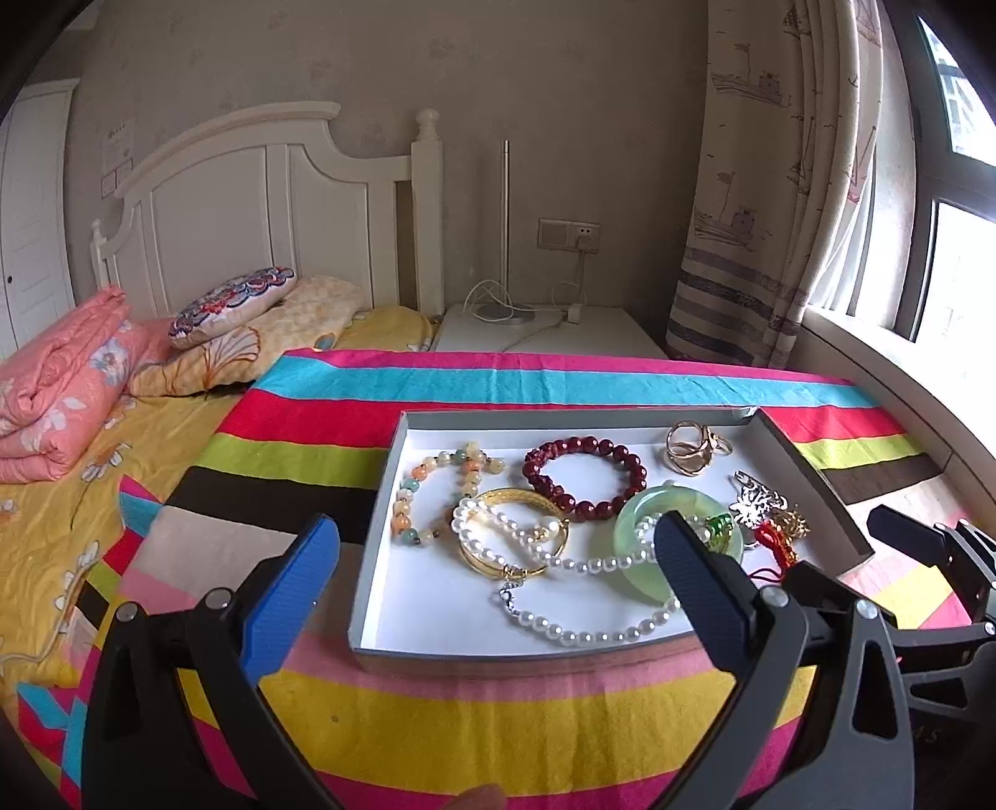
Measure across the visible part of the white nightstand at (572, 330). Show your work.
True size ≈ 50.9 cm
Endpoints: (440, 326), (645, 333)
Size in the image = √((645 − 440)² + (333 − 326)²) = 205 px
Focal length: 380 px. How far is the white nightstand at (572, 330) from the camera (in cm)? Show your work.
Depth = focal length × true size / size in the image = 380 × 50.9 / 205 = 94.4 cm
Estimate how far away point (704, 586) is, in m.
0.076
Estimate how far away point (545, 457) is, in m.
0.256
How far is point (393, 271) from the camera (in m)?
0.991
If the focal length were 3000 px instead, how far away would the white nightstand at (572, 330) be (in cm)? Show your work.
Depth = focal length × true size / size in the image = 3000 × 50.9 / 205 = 744.9 cm
